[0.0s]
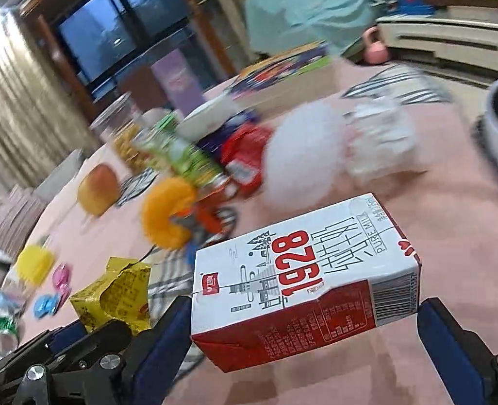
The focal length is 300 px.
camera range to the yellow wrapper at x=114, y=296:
164 mm.
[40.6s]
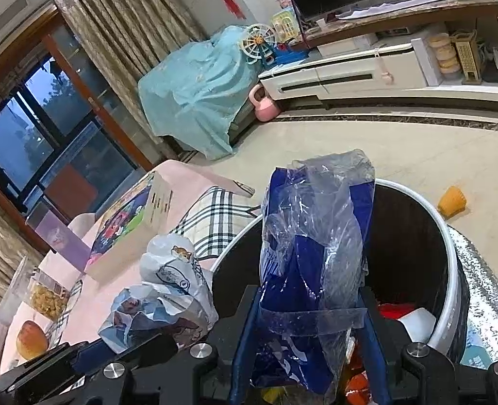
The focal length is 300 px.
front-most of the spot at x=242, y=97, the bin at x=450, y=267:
The bin at x=450, y=267.
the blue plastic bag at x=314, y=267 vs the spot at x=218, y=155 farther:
The spot at x=218, y=155.
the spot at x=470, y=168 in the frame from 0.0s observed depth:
167 mm.
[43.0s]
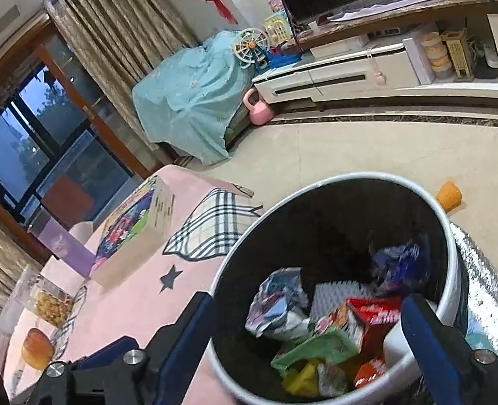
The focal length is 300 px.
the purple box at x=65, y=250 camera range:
589 mm.
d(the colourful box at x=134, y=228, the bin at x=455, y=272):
468 mm.
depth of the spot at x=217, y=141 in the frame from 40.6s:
1959 mm.
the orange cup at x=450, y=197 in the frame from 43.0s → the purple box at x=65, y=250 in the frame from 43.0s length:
996 mm.
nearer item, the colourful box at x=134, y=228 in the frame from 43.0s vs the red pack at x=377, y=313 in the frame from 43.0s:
The red pack.
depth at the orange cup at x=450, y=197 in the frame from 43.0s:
691 mm.
